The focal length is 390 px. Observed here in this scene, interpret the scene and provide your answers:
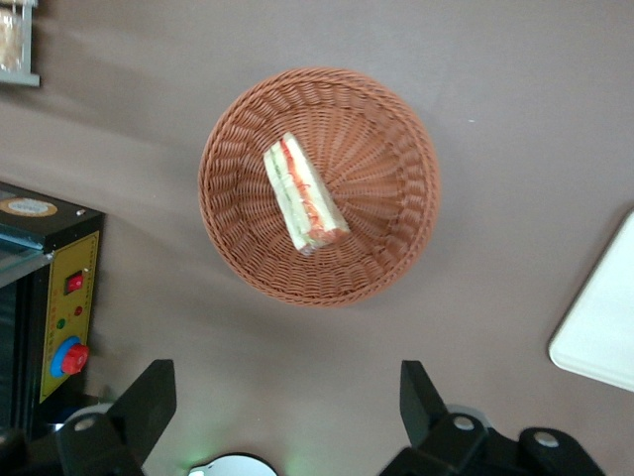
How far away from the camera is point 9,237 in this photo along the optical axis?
426 millimetres

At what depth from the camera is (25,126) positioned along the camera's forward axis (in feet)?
1.676

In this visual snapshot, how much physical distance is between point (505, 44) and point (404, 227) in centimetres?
24.6

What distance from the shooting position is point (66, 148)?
0.517m

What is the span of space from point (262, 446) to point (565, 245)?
1.885ft

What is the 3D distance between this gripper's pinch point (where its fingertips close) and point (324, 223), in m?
0.253

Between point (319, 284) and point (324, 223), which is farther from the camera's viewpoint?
point (319, 284)

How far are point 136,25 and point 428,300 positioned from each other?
52.7 centimetres

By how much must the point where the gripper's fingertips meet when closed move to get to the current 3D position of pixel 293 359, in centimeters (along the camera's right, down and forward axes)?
(-2.9, 13.0, 43.9)

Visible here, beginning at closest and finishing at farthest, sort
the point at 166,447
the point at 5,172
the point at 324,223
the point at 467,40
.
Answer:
1. the point at 324,223
2. the point at 467,40
3. the point at 5,172
4. the point at 166,447

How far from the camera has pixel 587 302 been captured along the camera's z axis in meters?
0.543

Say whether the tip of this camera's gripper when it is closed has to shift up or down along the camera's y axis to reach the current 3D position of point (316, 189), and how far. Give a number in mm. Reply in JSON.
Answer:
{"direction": "up", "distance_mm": 111}

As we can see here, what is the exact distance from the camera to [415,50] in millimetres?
458

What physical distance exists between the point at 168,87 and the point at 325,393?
0.501 meters

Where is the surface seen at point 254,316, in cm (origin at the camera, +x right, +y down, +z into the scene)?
(-9.9, 11.2, 58.3)

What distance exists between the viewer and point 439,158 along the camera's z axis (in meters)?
0.496

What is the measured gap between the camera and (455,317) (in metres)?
0.566

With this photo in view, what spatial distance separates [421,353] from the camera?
587 millimetres

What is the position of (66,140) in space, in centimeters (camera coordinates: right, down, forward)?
(-34.0, -13.8, 51.3)

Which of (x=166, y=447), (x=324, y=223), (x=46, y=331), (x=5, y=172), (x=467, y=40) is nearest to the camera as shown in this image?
(x=324, y=223)

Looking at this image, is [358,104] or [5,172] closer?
[358,104]

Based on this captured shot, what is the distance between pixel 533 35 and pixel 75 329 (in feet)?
2.335

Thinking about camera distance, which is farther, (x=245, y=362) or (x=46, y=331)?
(x=245, y=362)

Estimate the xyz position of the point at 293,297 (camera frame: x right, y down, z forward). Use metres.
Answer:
(-0.034, 0.072, 0.509)

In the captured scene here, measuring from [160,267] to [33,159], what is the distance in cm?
22.3

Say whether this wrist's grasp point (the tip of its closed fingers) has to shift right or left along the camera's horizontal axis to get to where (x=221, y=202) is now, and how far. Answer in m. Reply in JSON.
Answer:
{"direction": "left", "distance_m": 0.116}

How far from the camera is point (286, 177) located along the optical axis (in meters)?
0.443
